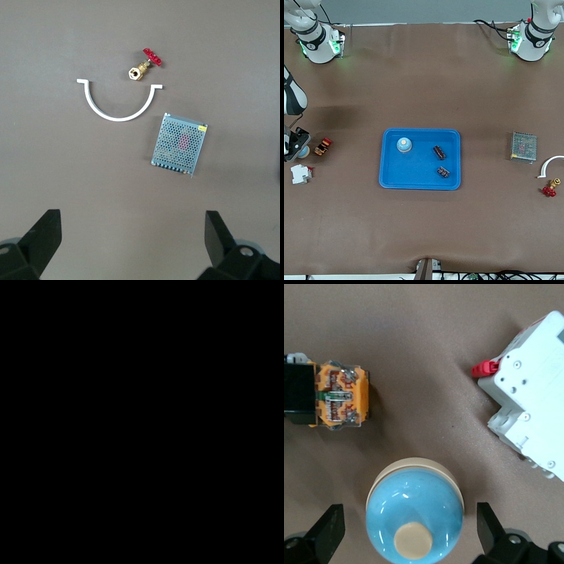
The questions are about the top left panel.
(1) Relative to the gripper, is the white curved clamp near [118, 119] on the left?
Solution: yes
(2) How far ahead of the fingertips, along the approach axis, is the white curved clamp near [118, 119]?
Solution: approximately 41cm
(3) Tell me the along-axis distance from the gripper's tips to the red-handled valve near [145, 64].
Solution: approximately 40cm
